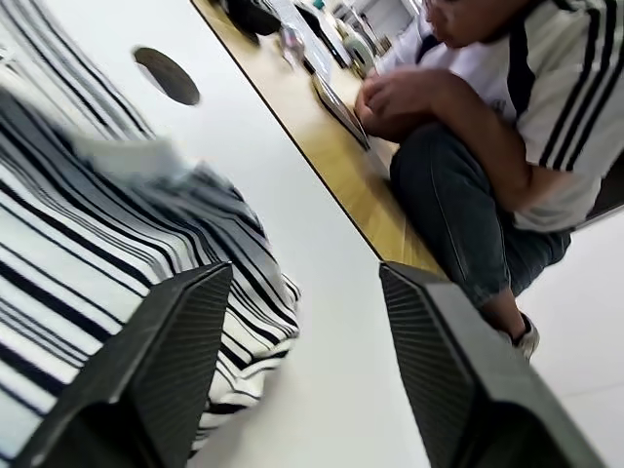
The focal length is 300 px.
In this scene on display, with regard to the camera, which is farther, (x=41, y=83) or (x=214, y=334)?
(x=41, y=83)

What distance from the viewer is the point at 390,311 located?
0.312ft

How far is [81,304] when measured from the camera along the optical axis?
0.11 metres

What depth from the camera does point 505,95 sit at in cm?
50.0

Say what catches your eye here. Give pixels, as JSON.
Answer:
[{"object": "person", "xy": [487, 126]}]

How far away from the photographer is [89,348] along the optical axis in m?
0.10

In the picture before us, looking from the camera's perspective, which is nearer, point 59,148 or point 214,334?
point 214,334

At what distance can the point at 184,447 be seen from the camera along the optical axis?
0.229 ft

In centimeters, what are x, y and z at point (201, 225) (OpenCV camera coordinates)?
(-6.1, -1.5, 16.5)

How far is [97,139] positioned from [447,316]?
17.0cm

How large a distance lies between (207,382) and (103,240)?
0.08m

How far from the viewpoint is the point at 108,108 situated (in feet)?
0.53

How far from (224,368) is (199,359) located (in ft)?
0.20

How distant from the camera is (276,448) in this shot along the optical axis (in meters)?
0.14

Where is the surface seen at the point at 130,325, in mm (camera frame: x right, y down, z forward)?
(-39, 16, 65)

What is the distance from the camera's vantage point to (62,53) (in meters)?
0.16

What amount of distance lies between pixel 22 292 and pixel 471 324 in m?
0.13

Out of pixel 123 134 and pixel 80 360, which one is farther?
pixel 123 134
